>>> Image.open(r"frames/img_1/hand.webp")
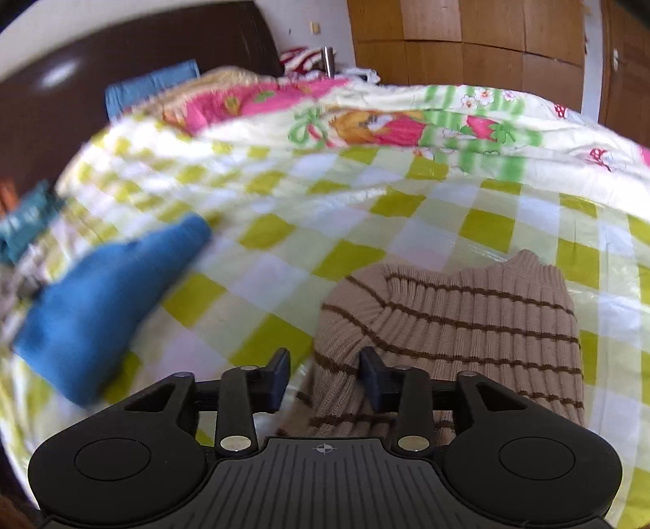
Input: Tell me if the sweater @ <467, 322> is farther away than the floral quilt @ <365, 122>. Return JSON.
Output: {"estimate": false}
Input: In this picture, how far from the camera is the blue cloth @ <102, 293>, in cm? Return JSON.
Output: {"estimate_cm": 22.5}
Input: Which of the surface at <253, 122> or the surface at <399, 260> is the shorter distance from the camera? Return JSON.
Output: {"estimate": "surface at <399, 260>"}
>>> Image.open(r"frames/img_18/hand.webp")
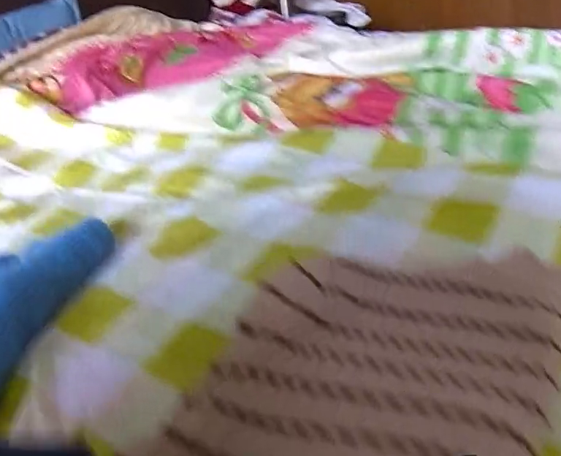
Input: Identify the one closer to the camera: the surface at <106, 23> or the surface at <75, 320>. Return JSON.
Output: {"estimate": "surface at <75, 320>"}
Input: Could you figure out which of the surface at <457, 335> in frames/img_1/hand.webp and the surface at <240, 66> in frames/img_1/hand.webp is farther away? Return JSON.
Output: {"estimate": "surface at <240, 66> in frames/img_1/hand.webp"}
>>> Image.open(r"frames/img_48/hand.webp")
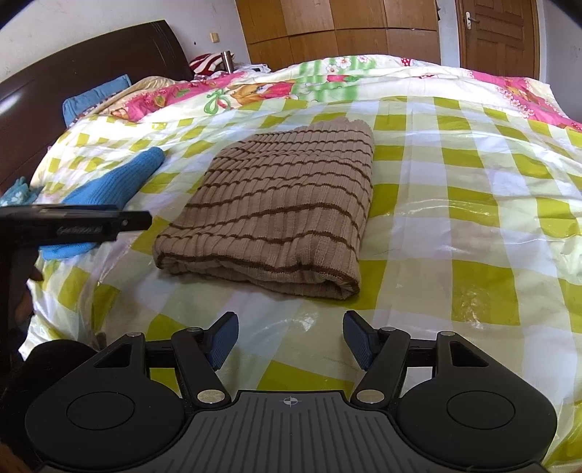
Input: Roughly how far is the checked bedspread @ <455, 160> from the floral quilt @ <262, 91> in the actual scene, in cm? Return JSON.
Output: {"estimate_cm": 56.6}
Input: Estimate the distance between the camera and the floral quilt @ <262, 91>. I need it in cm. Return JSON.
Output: {"estimate_cm": 65.0}
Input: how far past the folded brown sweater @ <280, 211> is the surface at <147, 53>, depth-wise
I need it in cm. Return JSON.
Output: {"estimate_cm": 80.8}
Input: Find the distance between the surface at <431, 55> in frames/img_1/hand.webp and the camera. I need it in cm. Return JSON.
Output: {"estimate_cm": 152.7}
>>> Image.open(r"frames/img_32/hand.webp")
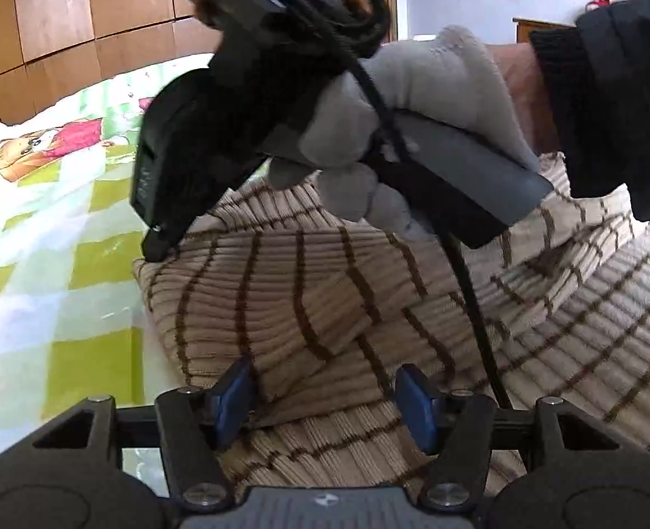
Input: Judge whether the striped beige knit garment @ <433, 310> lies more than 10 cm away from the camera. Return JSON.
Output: {"estimate": true}
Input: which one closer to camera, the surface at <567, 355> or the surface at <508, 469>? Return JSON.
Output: {"estimate": "surface at <508, 469>"}
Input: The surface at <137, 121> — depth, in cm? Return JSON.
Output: {"estimate_cm": 48.8}
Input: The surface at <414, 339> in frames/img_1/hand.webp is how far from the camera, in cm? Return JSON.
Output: {"estimate_cm": 16.5}
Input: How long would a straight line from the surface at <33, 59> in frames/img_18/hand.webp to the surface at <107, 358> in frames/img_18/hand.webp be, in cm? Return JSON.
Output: {"estimate_cm": 86.7}
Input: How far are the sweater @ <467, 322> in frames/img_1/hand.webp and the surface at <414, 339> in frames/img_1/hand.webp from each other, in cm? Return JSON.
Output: {"estimate_cm": 4.1}
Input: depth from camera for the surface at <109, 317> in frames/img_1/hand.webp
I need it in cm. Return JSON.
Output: {"estimate_cm": 21.7}
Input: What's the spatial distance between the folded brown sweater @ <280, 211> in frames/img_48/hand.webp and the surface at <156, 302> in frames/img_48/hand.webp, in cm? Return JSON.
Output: {"estimate_cm": 13.6}
